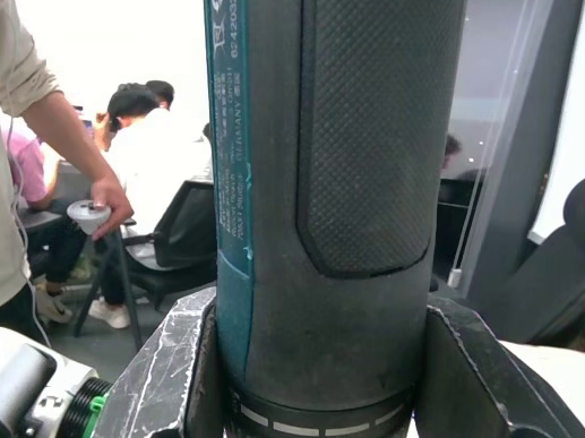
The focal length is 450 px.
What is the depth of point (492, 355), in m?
0.07
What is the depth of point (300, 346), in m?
0.07
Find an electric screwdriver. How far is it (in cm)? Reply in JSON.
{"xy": [328, 178], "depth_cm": 6.0}
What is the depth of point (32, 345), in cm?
30.9
